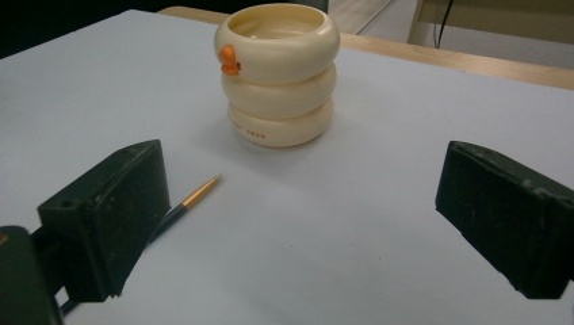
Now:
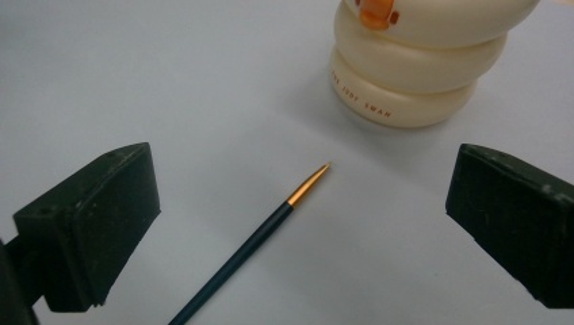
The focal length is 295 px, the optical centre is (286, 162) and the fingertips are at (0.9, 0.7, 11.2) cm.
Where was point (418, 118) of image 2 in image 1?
[287, 137]
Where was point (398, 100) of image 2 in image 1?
[268, 125]
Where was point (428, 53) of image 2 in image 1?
[274, 88]
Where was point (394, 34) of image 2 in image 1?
[245, 77]
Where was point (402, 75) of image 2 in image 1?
[261, 105]
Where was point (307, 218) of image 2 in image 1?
[198, 216]
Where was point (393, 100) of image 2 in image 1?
[264, 125]
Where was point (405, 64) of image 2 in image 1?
[260, 97]
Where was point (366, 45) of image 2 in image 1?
[234, 87]
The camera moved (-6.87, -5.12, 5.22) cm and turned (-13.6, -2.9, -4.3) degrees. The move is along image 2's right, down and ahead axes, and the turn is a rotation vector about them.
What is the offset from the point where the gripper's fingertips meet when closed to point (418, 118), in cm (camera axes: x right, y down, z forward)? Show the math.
In image 1: (287, 137)
Lens distortion: small
Without the rotation = (287, 137) rotated by (13.6, 2.9, 4.3) degrees = (307, 64)
Shift in x = 307 - 418 = -111 px
Pixels from centre = 307 - 286 = 21 px
Depth = (focal length * move right - pixels from centre * move ahead) / shift = (295 * (-6.87) - 21 * 5.22) / (-111) = (-2026.65 - 109.62) / (-111) = -2136.27 / (-111) = 19.2 cm
Right of the camera = (x - centre x) * depth / focal length = (418 - 286) * 19.2 / 295 = 8.6 cm
Down from the camera = (y - centre y) * depth / focal length = (118 - 162) * 19.2 / 295 = -2.9 cm
Offset = (right, down, depth) - fingertips = (8.6, -2.9, 19.2) - (0.9, 0.7, 11.2) = (7.7, -3.6, 8.0) cm
Between the fingers? no
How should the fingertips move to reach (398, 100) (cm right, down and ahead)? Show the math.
In image 1: (268, 125)
Lens distortion: small
Without the rotation = (268, 125) rotated by (13.6, 2.9, 4.3) degrees = (288, 50)
Shift in x = 288 - 398 = -110 px
Pixels from centre = 288 - 286 = 2 px
Depth = (focal length * move right - pixels from centre * move ahead) / shift = (295 * (-6.87) - 2 * 5.22) / (-110) = (-2026.65 - 10.44) / (-110) = -2037.09 / (-110) = 18.5 cm
Right of the camera = (x - centre x) * depth / focal length = (398 - 286) * 18.5 / 295 = 7.0 cm
Down from the camera = (y - centre y) * depth / focal length = (100 - 162) * 18.5 / 295 = -3.9 cm
Offset = (right, down, depth) - fingertips = (7.0, -3.9, 18.5) - (0.9, 0.7, 11.2) = (6.1, -4.6, 7.3) cm
Between the fingers? no
